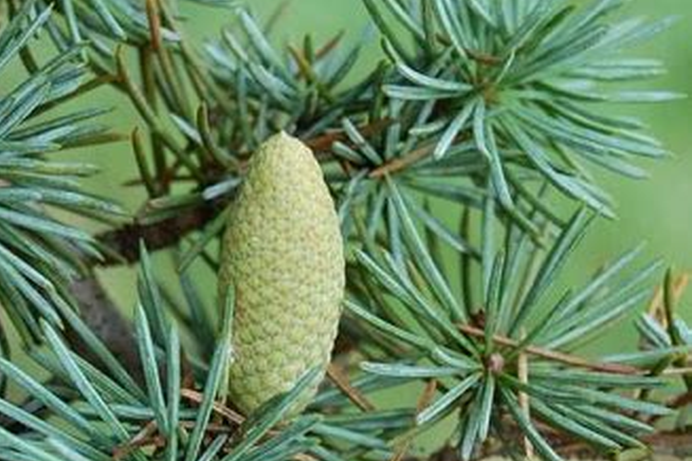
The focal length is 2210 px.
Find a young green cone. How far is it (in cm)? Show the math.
Location: (282, 273)
Edge pixels: (271, 396), (290, 136)
Size in pixels = sqrt((290 - 271)**2 + (396 - 136)**2) = 261 px
Physical size ~ 4.2 cm
Distance from the camera = focal length * physical size / size in pixels = 2210 * 4.2 / 261 = 35.6 cm
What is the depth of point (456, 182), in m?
0.413
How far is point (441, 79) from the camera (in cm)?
39.2
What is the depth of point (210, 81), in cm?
42.2
